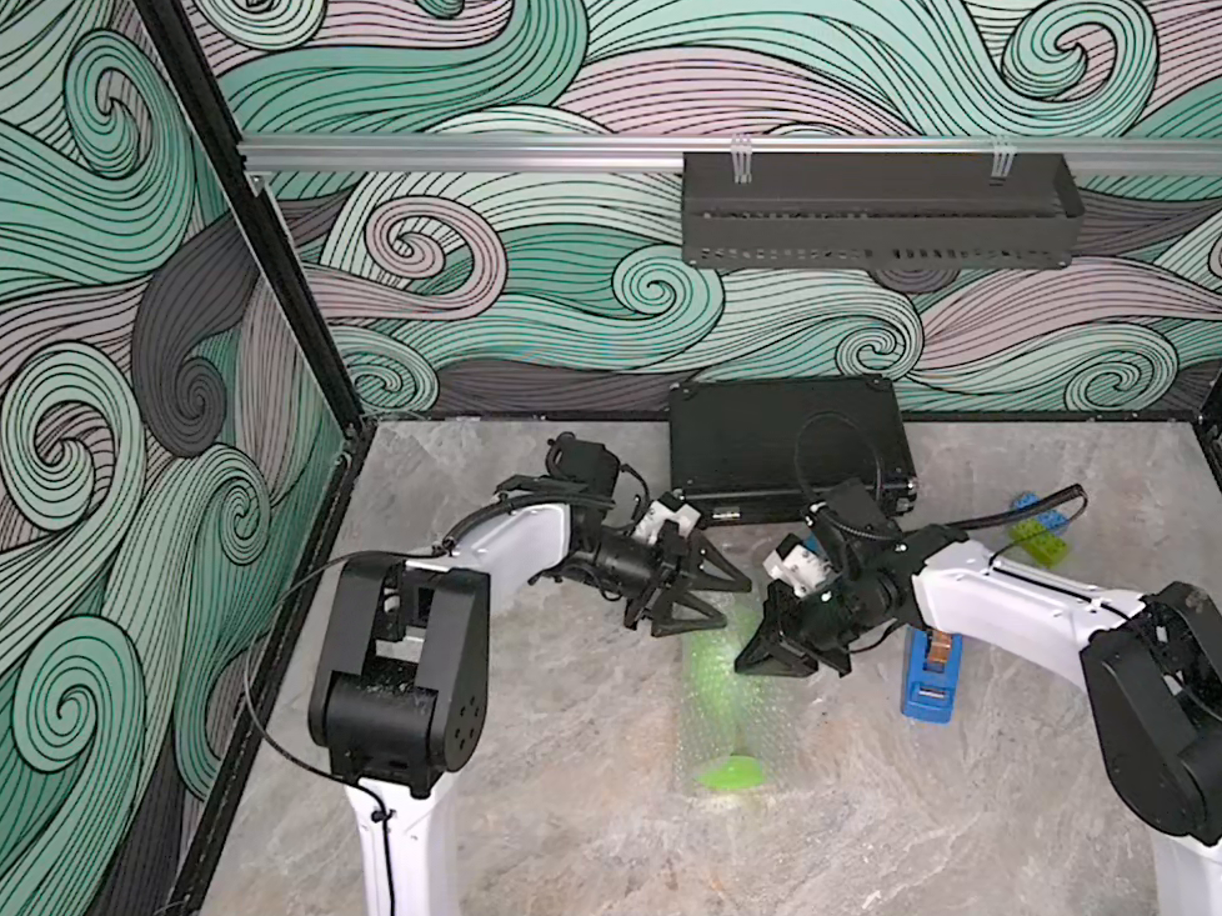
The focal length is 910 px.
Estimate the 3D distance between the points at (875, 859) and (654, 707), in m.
0.270
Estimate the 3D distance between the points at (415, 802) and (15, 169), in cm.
58.8
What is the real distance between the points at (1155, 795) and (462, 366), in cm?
97.0
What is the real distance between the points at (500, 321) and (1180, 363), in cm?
90.5
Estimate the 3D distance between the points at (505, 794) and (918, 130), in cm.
81.5
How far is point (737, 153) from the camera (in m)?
0.953
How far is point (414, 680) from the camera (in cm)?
56.6
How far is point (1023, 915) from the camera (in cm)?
82.9
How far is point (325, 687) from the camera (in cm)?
56.0
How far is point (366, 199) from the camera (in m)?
1.039
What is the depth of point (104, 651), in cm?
81.3
